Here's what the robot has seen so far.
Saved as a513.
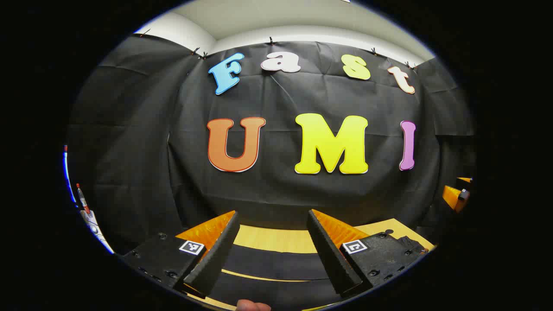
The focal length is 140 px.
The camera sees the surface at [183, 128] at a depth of 28.1 inches.
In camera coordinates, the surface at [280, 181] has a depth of 27.6 inches.
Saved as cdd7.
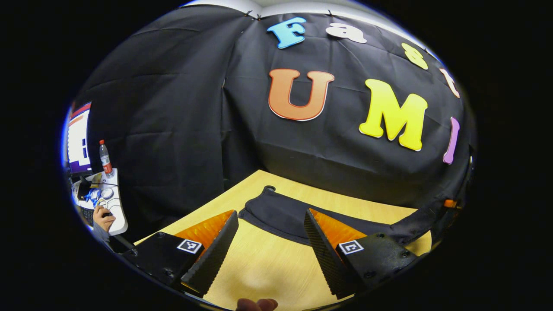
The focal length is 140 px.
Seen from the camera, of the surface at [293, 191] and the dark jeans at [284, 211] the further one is the surface at [293, 191].
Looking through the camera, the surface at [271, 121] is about 27.4 inches away.
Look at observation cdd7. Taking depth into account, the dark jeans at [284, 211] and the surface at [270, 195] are 4.6 inches apart.
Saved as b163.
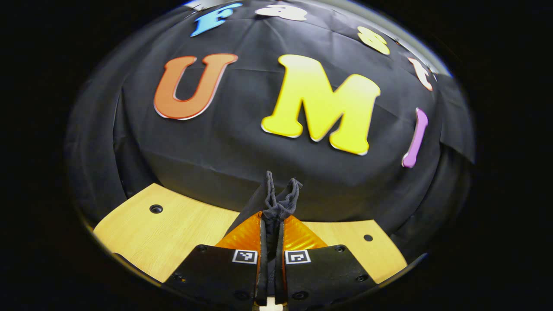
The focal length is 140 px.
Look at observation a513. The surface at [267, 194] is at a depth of 28.0 inches.
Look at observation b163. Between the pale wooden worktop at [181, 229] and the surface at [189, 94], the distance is 21.5 inches.
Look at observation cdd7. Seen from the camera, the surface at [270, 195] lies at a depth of 22.9 inches.
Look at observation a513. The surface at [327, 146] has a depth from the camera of 27.2 inches.
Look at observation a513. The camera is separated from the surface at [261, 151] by 28.3 inches.
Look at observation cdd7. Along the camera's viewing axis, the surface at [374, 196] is 23.9 inches out.
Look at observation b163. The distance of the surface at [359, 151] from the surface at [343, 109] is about 7.0 inches.
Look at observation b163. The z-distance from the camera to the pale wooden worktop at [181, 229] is 13.6 inches.
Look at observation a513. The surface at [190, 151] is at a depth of 27.9 inches.
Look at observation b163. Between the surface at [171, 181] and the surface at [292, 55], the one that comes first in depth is the surface at [292, 55].
